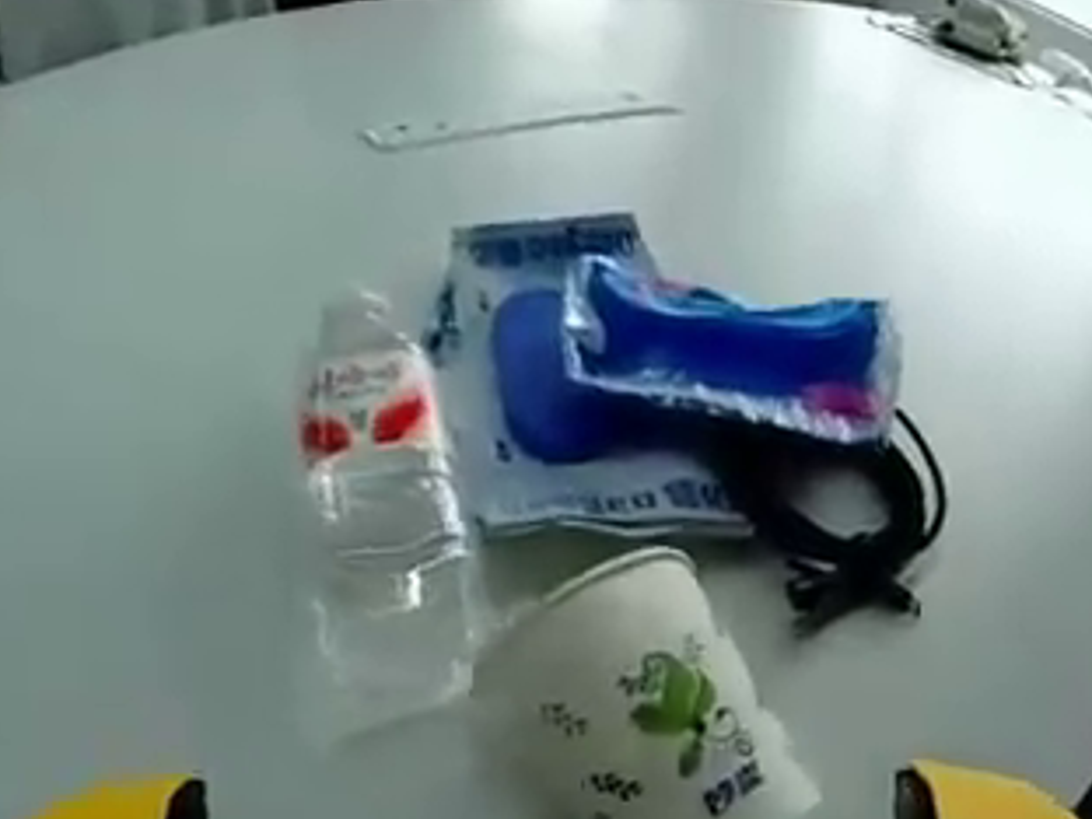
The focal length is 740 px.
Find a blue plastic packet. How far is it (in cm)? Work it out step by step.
Pixel: (813, 369)
Endpoints: (563, 324), (898, 378)
Apparent span = √((898 − 563)² + (378 − 324)²) = 339 px
True span ≈ 13.8 cm
Depth = focal length × true span ÷ apparent span = 740 × 13.8 ÷ 339 = 30.1 cm
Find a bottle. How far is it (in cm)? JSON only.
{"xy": [400, 586], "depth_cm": 25.1}
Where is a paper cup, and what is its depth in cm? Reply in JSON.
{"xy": [610, 691], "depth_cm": 16.9}
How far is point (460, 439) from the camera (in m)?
0.292
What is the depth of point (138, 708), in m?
0.206
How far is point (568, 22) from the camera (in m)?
0.859
